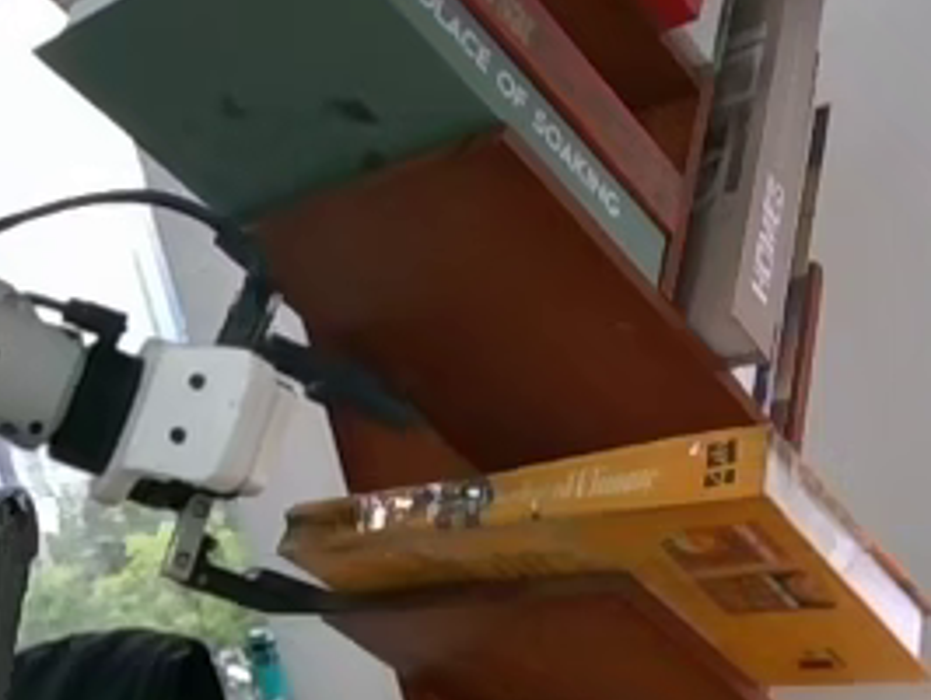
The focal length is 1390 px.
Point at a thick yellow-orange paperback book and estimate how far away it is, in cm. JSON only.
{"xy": [635, 530], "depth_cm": 47.9}
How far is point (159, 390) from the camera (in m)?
0.514
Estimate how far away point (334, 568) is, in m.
0.566
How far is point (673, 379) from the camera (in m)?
0.602
